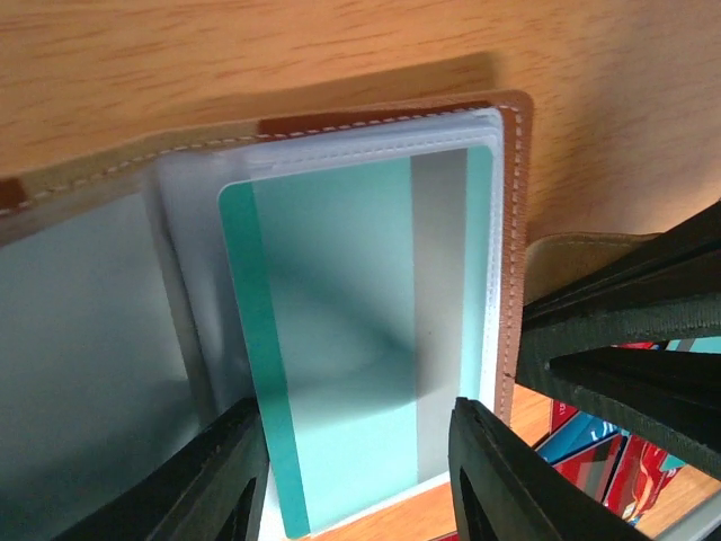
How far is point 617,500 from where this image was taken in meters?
0.215

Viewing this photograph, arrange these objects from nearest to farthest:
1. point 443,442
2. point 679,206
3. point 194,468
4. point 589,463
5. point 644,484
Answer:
point 194,468
point 443,442
point 679,206
point 589,463
point 644,484

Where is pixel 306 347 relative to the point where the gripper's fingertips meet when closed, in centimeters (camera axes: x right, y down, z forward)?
(-1.1, -1.8, -0.6)

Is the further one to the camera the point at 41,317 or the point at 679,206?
the point at 679,206

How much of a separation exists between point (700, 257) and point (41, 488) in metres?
0.143

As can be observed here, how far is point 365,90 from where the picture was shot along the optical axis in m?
0.088

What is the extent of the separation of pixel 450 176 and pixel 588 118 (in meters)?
0.055

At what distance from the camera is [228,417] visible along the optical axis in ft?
0.267

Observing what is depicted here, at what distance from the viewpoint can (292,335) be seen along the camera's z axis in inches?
3.43

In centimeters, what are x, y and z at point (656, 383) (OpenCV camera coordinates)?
(7.6, 3.0, 11.2)

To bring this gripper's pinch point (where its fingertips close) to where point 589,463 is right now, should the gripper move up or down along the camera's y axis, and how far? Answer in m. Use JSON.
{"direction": "down", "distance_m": 0.050}

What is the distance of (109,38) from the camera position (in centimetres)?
6.7

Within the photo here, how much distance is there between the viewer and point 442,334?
4.09 inches

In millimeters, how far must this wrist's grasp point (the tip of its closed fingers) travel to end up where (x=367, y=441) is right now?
14

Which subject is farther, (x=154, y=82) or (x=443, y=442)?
(x=443, y=442)

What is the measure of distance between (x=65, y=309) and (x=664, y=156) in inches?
6.45

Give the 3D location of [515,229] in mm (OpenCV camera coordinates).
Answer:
(37, -9, 104)

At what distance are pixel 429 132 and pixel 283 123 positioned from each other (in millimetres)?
28

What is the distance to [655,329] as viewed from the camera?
9.1cm

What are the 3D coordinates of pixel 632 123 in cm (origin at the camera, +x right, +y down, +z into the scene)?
(7.9, -4.1, 12.5)

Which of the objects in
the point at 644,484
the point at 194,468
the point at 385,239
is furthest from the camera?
the point at 644,484

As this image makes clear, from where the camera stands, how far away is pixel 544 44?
0.102 metres

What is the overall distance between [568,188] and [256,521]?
11.5 centimetres

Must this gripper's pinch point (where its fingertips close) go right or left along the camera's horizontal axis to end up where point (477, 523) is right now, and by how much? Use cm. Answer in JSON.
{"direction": "right", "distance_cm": 2.2}

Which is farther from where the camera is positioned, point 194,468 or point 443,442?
point 443,442

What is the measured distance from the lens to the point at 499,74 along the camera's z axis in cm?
10.0

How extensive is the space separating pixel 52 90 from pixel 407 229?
2.53 inches
